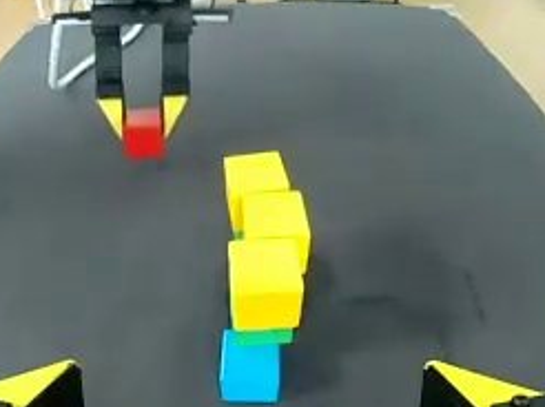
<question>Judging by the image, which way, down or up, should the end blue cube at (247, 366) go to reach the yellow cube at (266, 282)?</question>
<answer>Up.</answer>
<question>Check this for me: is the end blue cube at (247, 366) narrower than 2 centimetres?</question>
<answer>No.</answer>
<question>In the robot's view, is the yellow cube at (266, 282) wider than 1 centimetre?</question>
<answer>Yes.</answer>
